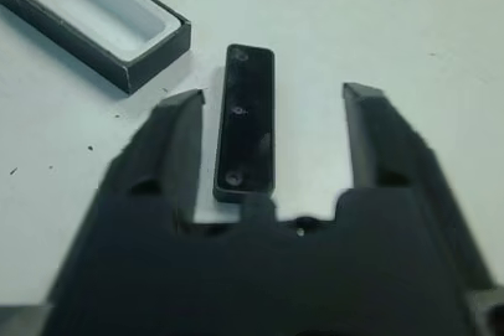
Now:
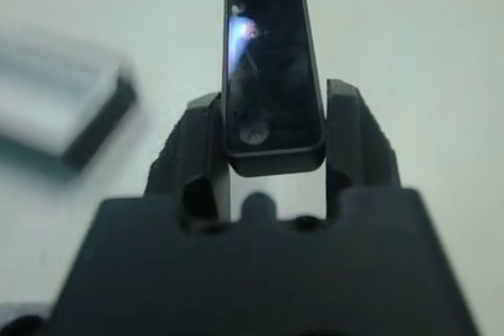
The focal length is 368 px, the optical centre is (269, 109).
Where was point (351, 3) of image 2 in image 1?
[378, 22]
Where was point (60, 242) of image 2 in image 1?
[109, 143]
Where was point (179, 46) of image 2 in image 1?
[228, 16]
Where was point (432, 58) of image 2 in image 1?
[429, 87]
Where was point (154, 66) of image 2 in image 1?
[205, 26]
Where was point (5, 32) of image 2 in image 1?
out of view
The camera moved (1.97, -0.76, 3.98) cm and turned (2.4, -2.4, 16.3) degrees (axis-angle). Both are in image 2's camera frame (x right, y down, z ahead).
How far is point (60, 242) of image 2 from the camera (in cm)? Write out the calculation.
Match in image 1: (109, 143)
Lens distortion: small
With the camera's turn undone = (109, 143) rotated by (-2.4, 2.4, -16.3) degrees = (144, 199)
Shift in x = 144 - 60 = 84 px
Pixels from centre = 144 - 269 = -125 px
Depth = (focal length × move right - pixels from centre × move ahead) / shift = (368 × 1.97 - (-125) × 3.98) / 84 = (724.96 - (-497.5)) / 84 = 1222.46 / 84 = 14.6 cm
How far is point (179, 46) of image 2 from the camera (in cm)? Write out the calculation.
Match in image 1: (228, 16)
Lens distortion: small
With the camera's turn undone = (228, 16) rotated by (-2.4, 2.4, -16.3) degrees = (222, 45)
Shift in x = 222 - 179 = 43 px
Pixels from centre = 222 - 269 = -47 px
Depth = (focal length × move right - pixels from centre × move ahead) / shift = (368 × 1.97 - (-47) × 3.98) / 43 = (724.96 - (-187.06)) / 43 = 912.02 / 43 = 21.2 cm
